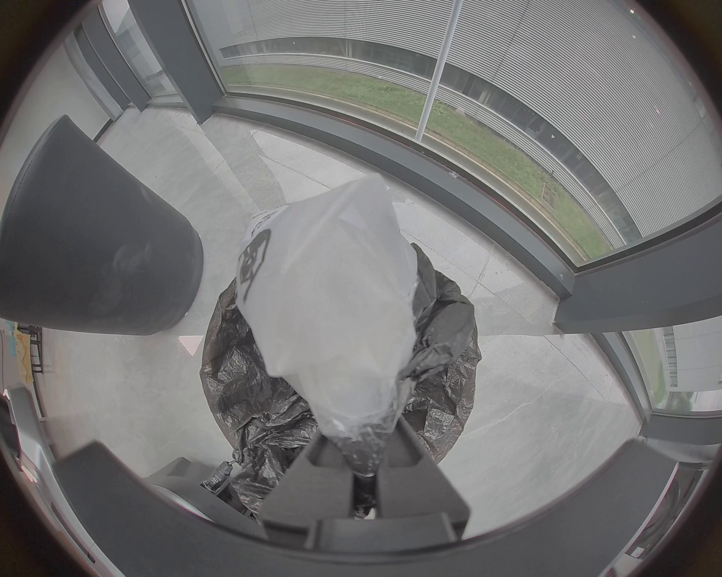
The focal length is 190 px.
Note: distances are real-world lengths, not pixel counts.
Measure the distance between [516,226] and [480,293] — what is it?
18.6cm

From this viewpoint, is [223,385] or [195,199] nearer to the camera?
[223,385]

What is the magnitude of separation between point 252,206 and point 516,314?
68.5 cm

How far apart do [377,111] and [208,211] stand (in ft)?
1.660

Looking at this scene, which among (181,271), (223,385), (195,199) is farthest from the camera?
(195,199)

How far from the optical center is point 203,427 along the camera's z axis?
32.8 cm

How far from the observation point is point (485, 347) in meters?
0.375

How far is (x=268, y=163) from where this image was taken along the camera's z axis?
450 millimetres

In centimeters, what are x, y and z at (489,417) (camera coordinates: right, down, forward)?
(29.5, 29.0, 34.6)

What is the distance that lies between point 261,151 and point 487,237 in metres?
0.659

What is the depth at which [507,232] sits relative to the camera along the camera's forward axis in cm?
36.8

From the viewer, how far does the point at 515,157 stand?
32.5 centimetres

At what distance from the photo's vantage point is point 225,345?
0.468 feet

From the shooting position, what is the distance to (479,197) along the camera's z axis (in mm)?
380

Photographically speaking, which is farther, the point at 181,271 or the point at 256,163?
the point at 256,163

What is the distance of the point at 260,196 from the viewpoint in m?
0.430

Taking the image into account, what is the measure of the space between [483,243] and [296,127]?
0.593 metres

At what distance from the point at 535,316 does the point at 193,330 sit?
82.4 centimetres

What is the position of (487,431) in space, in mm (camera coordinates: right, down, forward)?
(294, 323, 340)

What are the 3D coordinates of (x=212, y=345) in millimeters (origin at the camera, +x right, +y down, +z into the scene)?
(-119, 45, 133)

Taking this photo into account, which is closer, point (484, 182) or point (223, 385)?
point (223, 385)

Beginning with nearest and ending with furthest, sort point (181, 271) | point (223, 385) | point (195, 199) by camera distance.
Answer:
point (223, 385)
point (181, 271)
point (195, 199)

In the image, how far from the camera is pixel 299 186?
0.434 meters
